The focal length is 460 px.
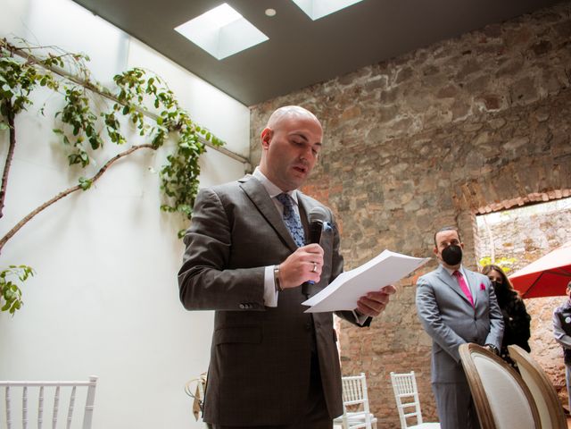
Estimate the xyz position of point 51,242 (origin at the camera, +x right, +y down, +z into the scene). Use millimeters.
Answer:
(-1908, 229, 3787)

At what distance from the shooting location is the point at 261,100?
625 centimetres

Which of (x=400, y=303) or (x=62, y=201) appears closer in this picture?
(x=62, y=201)

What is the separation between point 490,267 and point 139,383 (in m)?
3.22

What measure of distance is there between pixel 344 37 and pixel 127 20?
2220 mm

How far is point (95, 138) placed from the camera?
4.14m

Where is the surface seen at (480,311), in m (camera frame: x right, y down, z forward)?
(1.31, 0.65, 3.13)

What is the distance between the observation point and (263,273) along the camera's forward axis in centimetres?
116

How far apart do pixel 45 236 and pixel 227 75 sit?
288 cm

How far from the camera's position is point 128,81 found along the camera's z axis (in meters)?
4.55

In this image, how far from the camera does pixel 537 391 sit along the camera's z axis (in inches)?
57.6

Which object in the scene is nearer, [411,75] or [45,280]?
[45,280]

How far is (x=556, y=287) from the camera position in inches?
153

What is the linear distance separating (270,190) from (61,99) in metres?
3.37

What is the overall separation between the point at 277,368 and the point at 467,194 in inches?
155

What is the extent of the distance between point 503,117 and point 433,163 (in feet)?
2.58

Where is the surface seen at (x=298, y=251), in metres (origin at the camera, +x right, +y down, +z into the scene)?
(0.03, 0.09, 1.13)

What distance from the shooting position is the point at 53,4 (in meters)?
4.12

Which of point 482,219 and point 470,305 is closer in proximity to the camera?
point 470,305

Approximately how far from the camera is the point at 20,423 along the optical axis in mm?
3279

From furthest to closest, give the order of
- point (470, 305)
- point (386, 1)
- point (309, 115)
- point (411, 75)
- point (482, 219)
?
1. point (482, 219)
2. point (411, 75)
3. point (386, 1)
4. point (470, 305)
5. point (309, 115)

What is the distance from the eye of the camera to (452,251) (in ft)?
10.8

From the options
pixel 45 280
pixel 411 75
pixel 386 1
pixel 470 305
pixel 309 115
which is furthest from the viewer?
pixel 411 75
